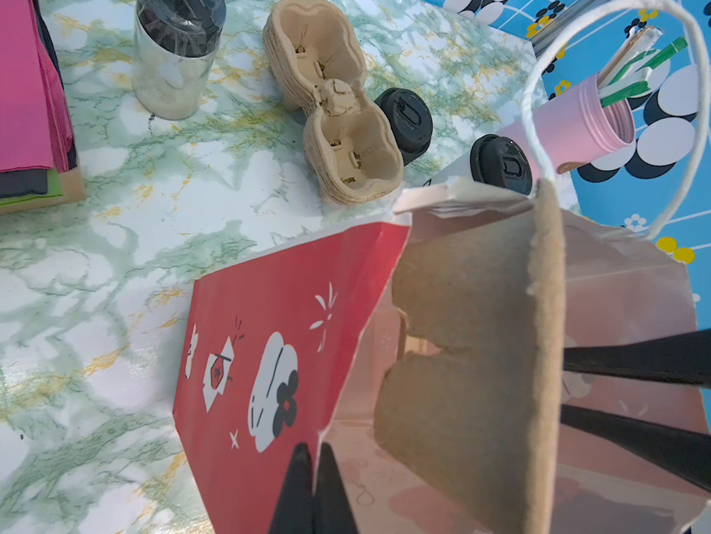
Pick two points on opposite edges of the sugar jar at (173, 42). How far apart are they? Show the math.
Physical span ≈ 6.4 cm
Edges: (135, 40), (219, 45)
Apparent span = sqrt((219 - 135)^2 + (45 - 40)^2) = 84 px
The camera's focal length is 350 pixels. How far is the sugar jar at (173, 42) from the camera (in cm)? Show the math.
Distance = focal length * physical span / apparent span = 350 * 6.4 / 84 = 26.7 cm
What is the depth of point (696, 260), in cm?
61.7
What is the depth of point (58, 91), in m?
0.271
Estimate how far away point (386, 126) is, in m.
0.398
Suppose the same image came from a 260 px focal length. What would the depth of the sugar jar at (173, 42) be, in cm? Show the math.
Distance = focal length * physical span / apparent span = 260 * 6.4 / 84 = 19.8 cm
